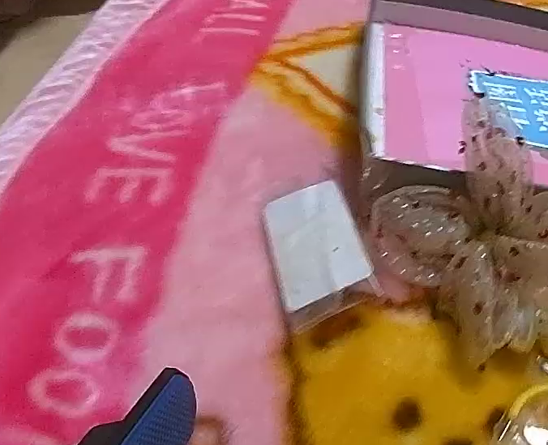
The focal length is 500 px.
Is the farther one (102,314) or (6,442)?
(102,314)

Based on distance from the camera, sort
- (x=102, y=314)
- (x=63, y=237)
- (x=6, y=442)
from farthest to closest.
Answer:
(x=63, y=237), (x=102, y=314), (x=6, y=442)

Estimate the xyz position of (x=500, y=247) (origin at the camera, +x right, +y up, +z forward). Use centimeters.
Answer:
(9.3, -1.0, 19.0)

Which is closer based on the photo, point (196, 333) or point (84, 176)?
point (196, 333)

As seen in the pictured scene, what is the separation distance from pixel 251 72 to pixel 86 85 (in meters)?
0.124

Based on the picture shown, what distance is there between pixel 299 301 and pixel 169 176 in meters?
0.114

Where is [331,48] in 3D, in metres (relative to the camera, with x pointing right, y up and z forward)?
(0.040, 0.134, 0.368)

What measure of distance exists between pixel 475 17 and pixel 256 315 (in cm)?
31.9

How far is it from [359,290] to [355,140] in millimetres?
121

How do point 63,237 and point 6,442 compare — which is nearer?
point 6,442

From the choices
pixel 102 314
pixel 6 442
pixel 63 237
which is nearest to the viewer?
pixel 6 442

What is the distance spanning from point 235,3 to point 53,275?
291mm

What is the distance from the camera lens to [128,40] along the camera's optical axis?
38.0 centimetres

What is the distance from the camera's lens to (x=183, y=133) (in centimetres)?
30.2

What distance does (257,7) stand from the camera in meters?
0.413

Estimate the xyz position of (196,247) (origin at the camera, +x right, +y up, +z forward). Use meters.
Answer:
(-0.038, -0.012, 0.243)

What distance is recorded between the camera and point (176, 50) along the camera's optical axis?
368 millimetres

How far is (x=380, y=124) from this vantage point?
302 mm

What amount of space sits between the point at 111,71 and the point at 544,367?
342 millimetres

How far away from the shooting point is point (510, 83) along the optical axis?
0.335 metres

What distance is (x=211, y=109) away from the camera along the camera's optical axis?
0.318 m

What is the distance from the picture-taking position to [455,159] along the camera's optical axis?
0.922 feet

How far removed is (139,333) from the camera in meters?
0.216
